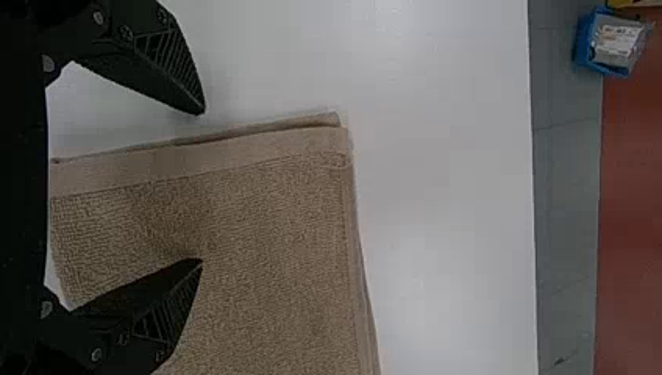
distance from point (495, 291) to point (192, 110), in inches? 11.2 in.
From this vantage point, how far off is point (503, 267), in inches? 11.8 in.
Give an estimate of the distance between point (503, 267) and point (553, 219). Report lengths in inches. 61.6 in.
